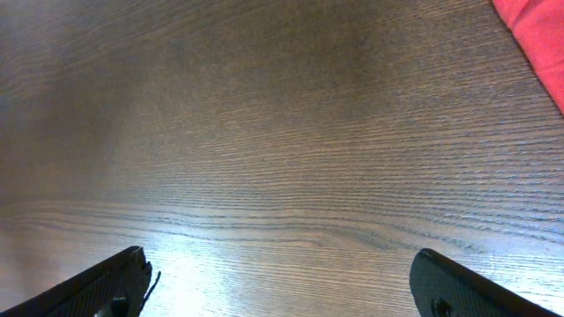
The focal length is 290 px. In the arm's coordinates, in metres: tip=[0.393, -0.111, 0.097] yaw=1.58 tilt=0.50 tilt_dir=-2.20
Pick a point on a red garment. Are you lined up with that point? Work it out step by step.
Red garment: pixel (533, 17)
Where the gripper would land: (344, 189)
Offset right in the image ≈ 0.088 m
Offset up in the image ≈ 0.095 m
Image right, in the arm's axes = (cos(yaw), sin(yaw)) = (cos(1.58), sin(1.58)) = (-0.009, 1.000)
Image up, in the arm's axes = (-sin(yaw), cos(yaw)) = (-1.000, -0.009)
Move = offset right · image right + offset up · image up = 0.088 · (-0.009, 1.000) + 0.095 · (-1.000, -0.009) = (-0.096, 0.087) m
New position = tip + move = (0.393, -0.111) + (-0.096, 0.087) = (0.297, -0.024) m
Length of the move = √((-0.096)² + 0.087²) = 0.130 m
Lined up (within 0.02 m)? 0.130 ≥ 0.02, so no
